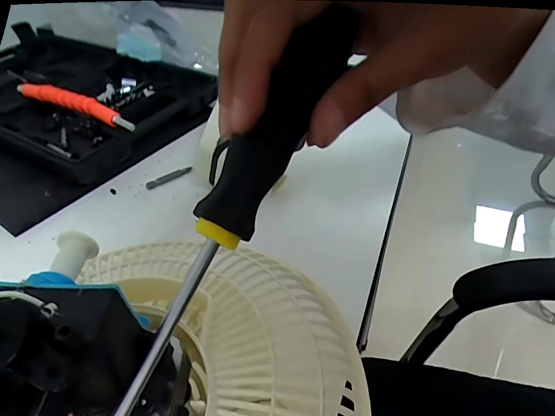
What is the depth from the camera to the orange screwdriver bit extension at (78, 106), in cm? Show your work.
Edge pixels: (18, 85), (134, 125)
Physical size across the view ≈ 12.8 cm
Size in pixels = sqrt((134 - 18)^2 + (125 - 85)^2) = 123 px
Focal length ≈ 400 px
Depth = focal length * physical size / size in pixels = 400 * 12.8 / 123 = 41.6 cm
